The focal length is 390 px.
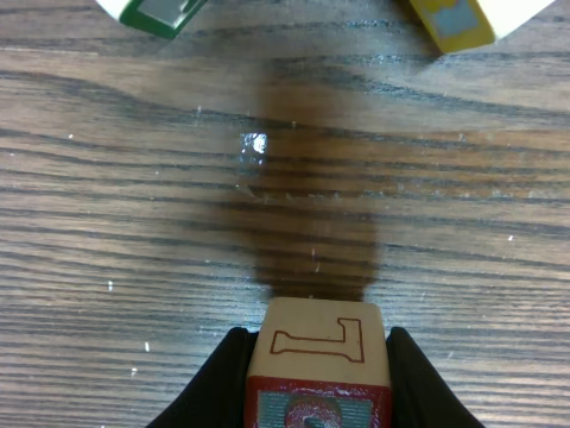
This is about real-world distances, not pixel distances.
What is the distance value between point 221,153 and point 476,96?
6.6 cm

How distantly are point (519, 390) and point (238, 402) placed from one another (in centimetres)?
9.7

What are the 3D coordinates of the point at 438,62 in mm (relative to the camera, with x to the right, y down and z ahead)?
(37, -37, 91)

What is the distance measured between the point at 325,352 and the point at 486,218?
0.192 feet

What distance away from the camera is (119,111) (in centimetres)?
10.0

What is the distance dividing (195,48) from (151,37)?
1.1 cm

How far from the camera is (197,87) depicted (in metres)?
0.097

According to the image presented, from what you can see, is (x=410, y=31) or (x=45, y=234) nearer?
(x=410, y=31)

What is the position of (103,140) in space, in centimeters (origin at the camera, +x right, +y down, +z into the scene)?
(-4.7, -1.9, 10.3)

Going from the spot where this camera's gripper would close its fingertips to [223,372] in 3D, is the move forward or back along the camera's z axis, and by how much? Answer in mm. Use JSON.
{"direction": "back", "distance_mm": 23}

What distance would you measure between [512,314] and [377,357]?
5.8 centimetres

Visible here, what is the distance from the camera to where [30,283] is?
118 mm

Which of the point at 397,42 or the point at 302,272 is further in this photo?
the point at 302,272

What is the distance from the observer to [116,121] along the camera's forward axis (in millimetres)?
101

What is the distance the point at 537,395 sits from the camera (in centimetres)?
12.0

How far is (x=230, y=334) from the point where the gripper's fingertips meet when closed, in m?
0.020

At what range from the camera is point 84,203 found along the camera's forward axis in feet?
0.357

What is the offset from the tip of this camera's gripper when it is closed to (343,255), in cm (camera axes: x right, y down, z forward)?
(1.2, -2.2, 1.4)

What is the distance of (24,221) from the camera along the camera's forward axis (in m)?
0.112

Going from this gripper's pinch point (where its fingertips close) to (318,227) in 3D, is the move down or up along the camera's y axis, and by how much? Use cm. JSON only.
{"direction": "up", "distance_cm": 3.0}

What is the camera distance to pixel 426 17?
83 millimetres

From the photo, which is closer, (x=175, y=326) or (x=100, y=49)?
(x=100, y=49)

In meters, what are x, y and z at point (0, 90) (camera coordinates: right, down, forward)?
(-0.071, -0.031, 0.101)

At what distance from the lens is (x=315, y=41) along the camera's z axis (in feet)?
0.302

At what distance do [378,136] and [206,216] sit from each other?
5.1cm
